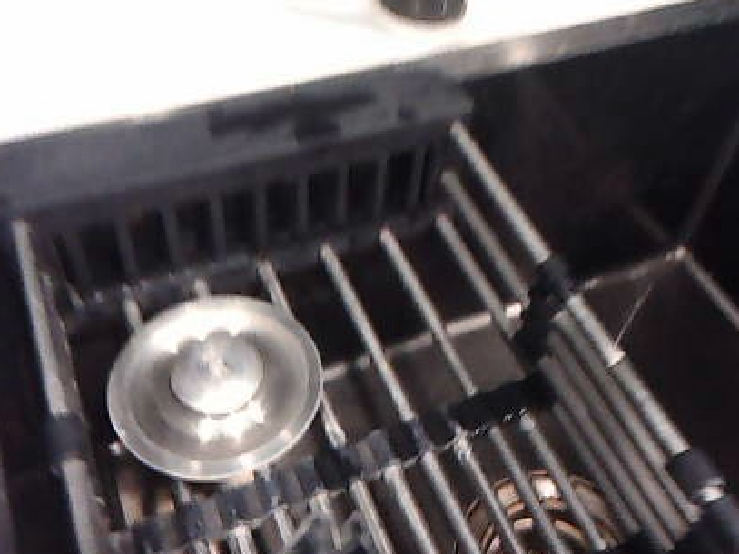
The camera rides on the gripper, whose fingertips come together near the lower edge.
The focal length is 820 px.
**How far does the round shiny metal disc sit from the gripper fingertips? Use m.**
0.252 m.

